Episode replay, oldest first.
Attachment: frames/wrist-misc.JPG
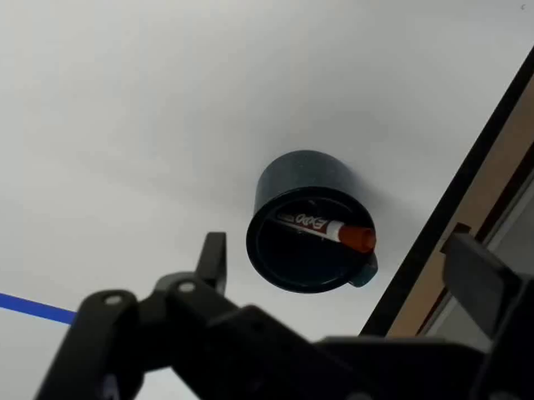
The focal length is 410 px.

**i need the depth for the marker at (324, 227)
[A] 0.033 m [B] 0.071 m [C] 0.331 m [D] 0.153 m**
C

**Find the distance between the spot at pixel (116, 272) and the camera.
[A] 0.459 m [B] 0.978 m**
A

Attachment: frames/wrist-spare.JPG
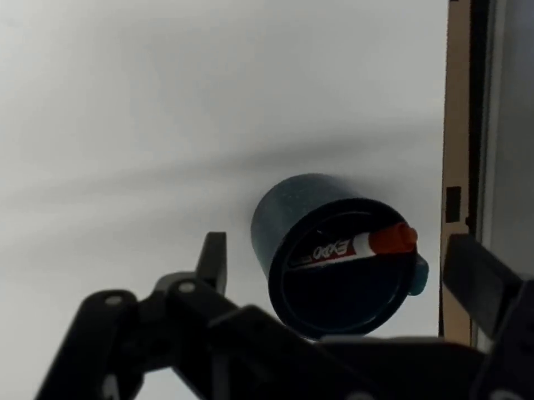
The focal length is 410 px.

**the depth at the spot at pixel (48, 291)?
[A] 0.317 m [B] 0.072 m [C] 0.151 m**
A

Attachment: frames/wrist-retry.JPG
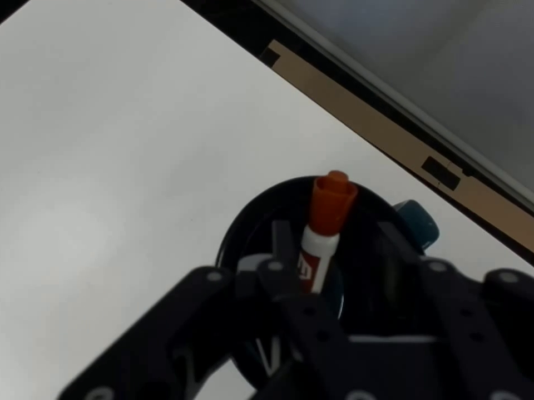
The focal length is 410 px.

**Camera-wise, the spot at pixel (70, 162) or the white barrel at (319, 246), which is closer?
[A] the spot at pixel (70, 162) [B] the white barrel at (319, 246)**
B

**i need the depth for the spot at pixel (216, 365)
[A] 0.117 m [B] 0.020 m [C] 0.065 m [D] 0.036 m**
A

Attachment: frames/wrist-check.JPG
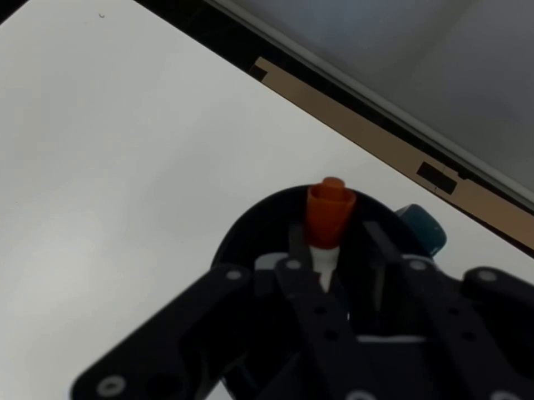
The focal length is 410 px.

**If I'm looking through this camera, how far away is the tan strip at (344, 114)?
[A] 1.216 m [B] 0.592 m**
A

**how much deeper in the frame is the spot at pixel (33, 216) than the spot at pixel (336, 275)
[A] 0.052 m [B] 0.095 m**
A

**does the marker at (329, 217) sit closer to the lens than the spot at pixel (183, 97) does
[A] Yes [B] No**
A

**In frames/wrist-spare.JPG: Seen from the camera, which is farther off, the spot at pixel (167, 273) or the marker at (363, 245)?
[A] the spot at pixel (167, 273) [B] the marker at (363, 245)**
A

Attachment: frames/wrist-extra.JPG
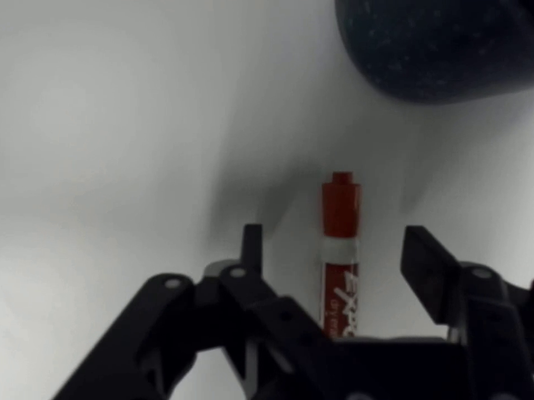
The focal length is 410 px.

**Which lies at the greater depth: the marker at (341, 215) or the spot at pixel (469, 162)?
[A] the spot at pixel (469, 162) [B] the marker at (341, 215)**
A

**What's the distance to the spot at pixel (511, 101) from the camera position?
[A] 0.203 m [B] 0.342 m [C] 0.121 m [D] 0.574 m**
A

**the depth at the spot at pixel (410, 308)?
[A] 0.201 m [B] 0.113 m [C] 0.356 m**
A

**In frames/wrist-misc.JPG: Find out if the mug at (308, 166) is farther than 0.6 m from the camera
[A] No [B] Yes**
A

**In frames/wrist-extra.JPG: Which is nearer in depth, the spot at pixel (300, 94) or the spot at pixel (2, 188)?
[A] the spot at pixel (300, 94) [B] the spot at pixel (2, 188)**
B

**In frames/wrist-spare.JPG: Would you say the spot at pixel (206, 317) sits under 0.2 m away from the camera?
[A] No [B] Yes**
B

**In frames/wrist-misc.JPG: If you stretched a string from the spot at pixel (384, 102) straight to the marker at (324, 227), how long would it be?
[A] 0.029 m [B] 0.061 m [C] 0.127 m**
C

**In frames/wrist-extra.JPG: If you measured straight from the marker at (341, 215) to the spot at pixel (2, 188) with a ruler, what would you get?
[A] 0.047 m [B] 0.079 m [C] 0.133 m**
C

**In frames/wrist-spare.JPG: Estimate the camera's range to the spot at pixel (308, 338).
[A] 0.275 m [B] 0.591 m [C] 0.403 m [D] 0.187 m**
A

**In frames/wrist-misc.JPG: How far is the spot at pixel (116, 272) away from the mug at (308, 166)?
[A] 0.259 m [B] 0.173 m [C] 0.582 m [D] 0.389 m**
A

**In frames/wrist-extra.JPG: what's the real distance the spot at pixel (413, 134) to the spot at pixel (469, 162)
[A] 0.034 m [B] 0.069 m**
A

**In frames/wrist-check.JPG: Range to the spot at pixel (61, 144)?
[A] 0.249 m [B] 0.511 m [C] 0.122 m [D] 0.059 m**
A

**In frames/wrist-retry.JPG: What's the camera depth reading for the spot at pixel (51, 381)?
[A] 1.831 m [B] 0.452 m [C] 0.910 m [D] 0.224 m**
D

